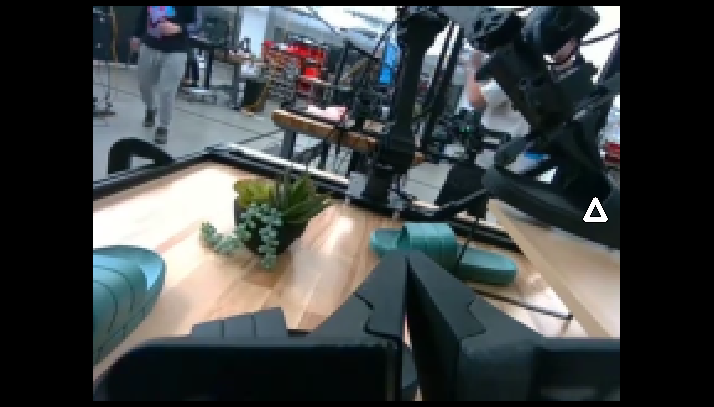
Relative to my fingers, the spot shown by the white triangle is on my right.
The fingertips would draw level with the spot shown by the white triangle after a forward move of 0.308 metres.
